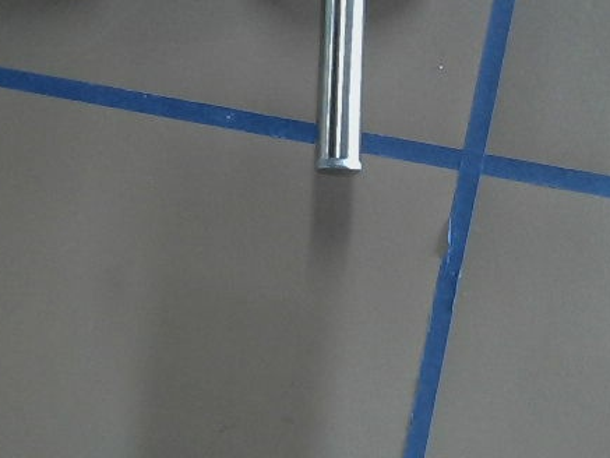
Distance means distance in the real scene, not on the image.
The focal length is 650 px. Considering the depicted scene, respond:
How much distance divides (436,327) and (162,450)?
14.6cm

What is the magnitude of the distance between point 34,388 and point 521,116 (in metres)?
0.271

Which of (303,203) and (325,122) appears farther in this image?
(303,203)

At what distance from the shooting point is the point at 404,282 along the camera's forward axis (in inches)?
12.00

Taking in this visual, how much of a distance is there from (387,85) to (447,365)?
134 millimetres

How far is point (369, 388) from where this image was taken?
0.308 meters

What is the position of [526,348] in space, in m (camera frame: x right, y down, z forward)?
(0.103, 0.055, 0.300)

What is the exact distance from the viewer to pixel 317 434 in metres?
0.311

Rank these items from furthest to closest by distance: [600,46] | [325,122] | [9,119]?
[9,119]
[600,46]
[325,122]

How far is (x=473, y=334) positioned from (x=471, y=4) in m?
0.154

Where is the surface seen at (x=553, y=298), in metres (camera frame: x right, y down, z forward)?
(0.115, 0.032, 0.298)

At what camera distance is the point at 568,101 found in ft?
0.966

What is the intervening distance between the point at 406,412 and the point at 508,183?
0.118m

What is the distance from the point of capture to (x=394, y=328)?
30.6cm

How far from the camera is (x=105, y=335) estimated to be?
0.321 metres

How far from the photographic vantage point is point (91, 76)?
31.8 cm

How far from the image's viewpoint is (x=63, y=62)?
1.046 feet

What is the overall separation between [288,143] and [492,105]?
9.7 centimetres

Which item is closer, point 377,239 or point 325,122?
point 325,122

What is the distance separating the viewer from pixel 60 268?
0.322m

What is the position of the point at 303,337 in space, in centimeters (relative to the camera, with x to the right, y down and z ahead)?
(-0.1, 5.2, 31.0)

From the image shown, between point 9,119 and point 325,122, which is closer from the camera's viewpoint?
point 325,122

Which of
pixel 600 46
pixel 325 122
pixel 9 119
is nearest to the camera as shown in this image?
pixel 325 122
